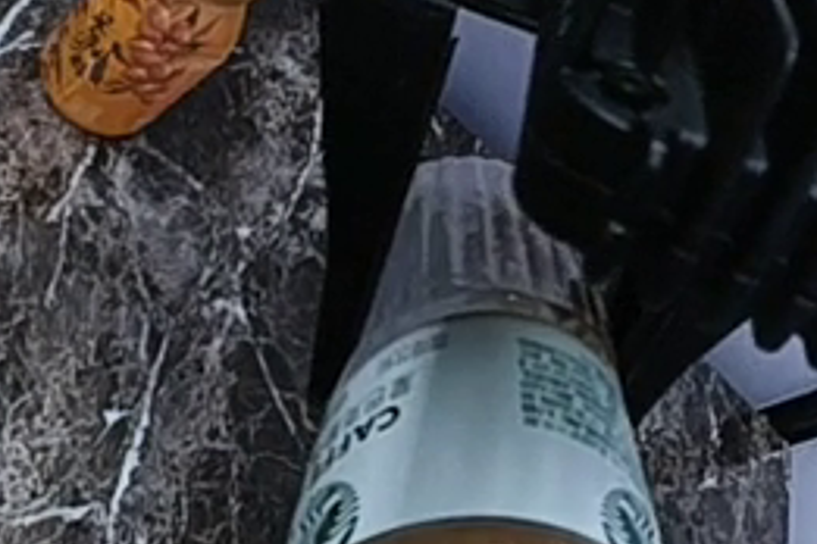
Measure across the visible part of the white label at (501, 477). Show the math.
Physical size ~ 4.2 cm
Endpoints: (307, 475), (645, 480)
Apparent size = sqrt((645 - 307)**2 + (480 - 475)**2) = 338 px
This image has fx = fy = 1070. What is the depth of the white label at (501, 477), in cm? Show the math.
Distance = focal length * physical size / apparent size = 1070 * 4.2 / 338 = 13.3 cm
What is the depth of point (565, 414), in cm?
13.0
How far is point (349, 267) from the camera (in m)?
0.166
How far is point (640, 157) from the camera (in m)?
0.073
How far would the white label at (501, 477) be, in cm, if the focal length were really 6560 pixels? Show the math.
Distance = focal length * physical size / apparent size = 6560 * 4.2 / 338 = 81.5 cm
